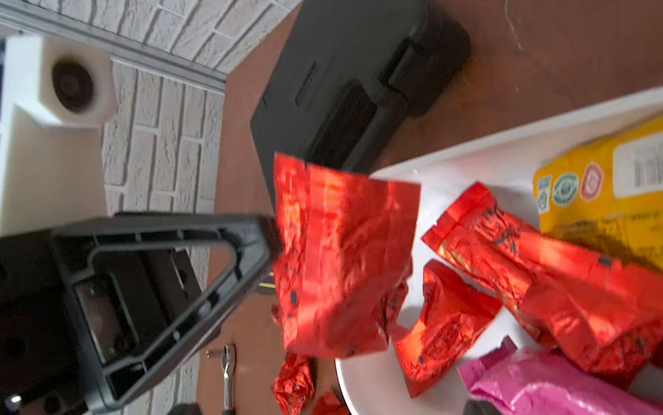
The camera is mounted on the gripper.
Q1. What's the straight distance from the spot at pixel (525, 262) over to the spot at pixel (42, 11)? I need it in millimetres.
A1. I'd say 851 mm.

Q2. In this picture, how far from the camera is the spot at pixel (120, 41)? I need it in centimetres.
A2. Close to 73.6 cm.

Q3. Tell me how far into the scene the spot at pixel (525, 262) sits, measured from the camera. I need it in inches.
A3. I'd estimate 7.9 in.

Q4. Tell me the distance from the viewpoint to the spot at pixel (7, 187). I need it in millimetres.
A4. I'd say 151 mm.

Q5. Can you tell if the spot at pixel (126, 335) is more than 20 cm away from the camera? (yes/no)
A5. No

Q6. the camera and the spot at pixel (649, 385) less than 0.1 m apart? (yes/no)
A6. No

